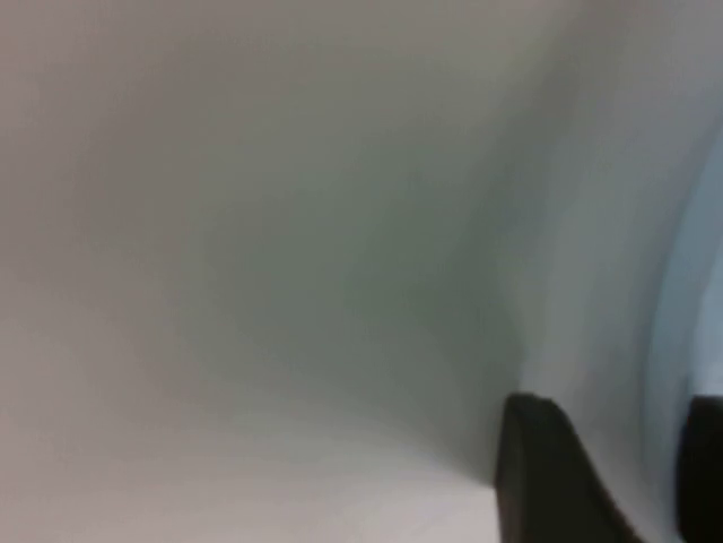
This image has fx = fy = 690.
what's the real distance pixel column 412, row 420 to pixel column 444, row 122 Around 2.0in
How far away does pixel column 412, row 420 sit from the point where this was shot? Around 4.8in
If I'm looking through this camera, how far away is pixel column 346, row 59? Around 4.2in
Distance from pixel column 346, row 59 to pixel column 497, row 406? Around 2.6in
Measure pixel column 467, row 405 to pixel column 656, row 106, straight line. Around 2.4in
